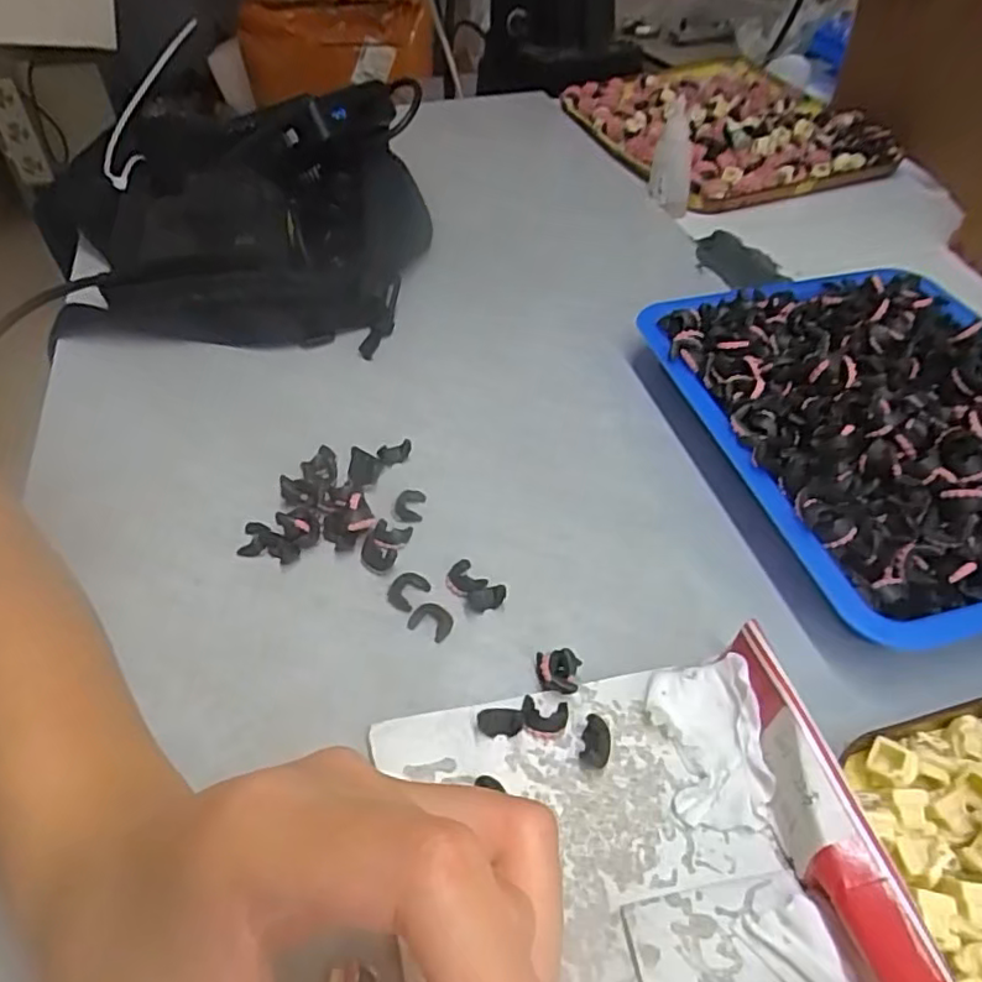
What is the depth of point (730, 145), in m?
0.594
